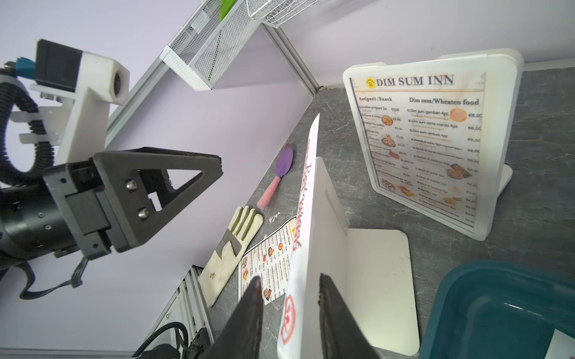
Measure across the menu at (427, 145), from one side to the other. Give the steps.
True span ≈ 13.5 cm
Edge pixels: (365, 141), (479, 149)
Span in pixels = sqrt((479 - 365)^2 + (149 - 141)^2) = 114 px
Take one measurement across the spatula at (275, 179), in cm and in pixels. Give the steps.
True span ≈ 20.5 cm
Edge pixels: (262, 210), (291, 145)
Span in pixels = sqrt((291 - 262)^2 + (210 - 145)^2) = 71 px
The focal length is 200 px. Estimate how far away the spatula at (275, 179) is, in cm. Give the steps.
Distance = focal length * true span / span in pixels = 200 * 20.5 / 71 = 57.7 cm
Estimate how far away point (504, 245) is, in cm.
24.2
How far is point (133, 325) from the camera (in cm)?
60.2
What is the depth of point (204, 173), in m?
0.168
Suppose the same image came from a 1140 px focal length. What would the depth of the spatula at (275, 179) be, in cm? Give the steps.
Distance = focal length * true span / span in pixels = 1140 * 20.5 / 71 = 329.2 cm
